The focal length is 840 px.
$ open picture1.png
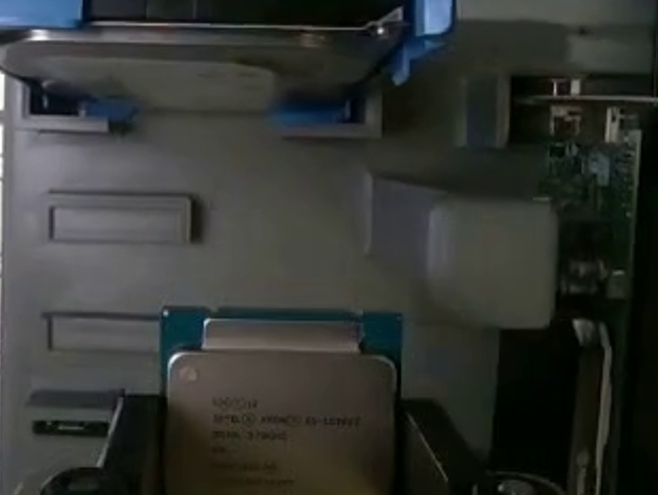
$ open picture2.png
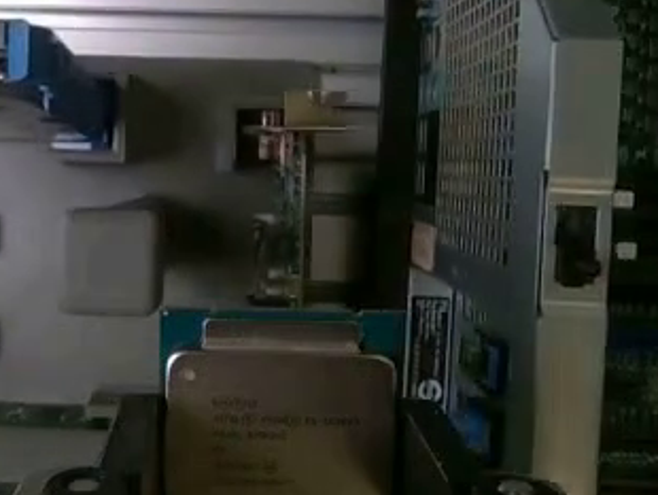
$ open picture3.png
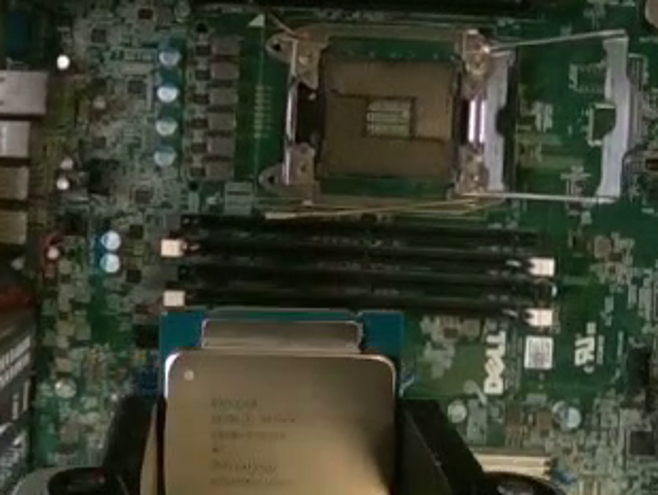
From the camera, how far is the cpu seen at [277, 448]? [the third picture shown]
14.1 cm.
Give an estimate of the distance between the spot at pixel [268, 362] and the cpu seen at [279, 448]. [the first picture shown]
1.4 cm.
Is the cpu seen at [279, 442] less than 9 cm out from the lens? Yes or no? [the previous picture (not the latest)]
No.
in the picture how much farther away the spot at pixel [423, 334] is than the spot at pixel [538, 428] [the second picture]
15.2 cm.
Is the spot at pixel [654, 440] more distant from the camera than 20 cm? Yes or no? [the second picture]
Yes.
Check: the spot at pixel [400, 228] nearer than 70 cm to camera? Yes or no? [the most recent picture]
Yes.
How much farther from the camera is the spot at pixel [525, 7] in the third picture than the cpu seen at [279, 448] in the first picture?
21.4 cm.
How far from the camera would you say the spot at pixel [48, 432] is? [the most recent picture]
35.1 cm.
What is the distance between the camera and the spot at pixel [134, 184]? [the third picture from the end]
31.7 cm.
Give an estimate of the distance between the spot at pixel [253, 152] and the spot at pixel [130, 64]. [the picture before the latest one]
7.9 cm.
